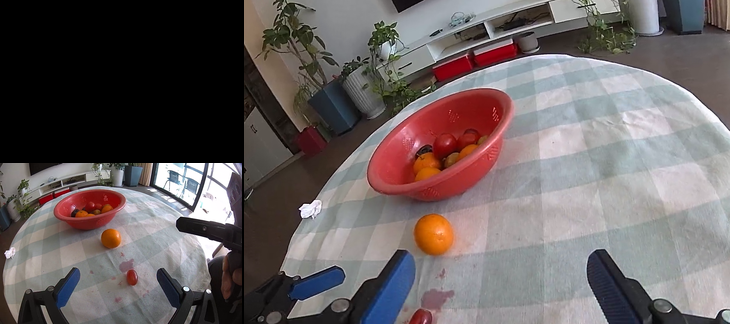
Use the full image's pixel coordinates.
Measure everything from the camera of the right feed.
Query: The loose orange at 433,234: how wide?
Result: 3.9 centimetres
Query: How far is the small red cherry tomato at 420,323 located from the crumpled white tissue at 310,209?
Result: 34.9 centimetres
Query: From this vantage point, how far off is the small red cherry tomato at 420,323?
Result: 18.1 centimetres
